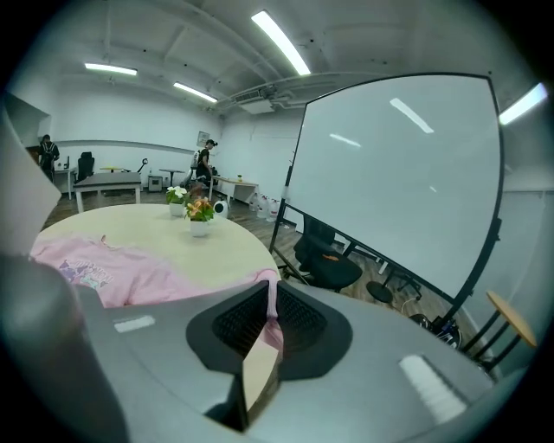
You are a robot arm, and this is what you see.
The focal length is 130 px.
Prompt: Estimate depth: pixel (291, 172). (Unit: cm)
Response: 103.7 cm

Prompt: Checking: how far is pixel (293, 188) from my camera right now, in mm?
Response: 1018 mm

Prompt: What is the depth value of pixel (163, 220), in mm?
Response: 499 mm

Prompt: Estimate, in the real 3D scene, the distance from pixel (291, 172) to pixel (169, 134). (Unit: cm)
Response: 459.7 cm

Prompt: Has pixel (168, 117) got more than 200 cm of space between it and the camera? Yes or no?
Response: yes

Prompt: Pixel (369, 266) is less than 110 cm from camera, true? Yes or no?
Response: no

